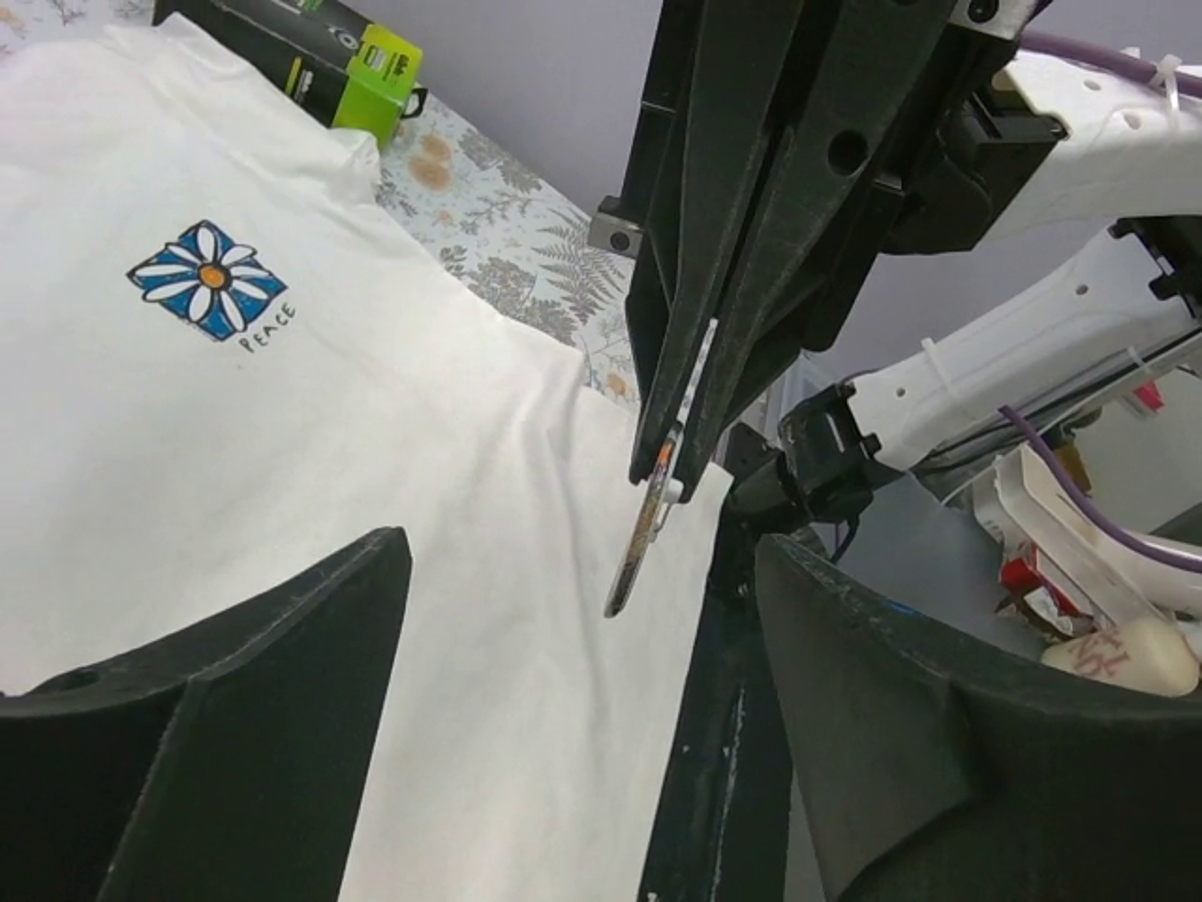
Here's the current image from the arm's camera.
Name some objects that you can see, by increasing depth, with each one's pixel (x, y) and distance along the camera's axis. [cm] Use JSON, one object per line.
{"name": "white t-shirt", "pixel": [224, 367], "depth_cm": 43.9}
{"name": "black green box", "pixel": [346, 70], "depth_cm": 57.2}

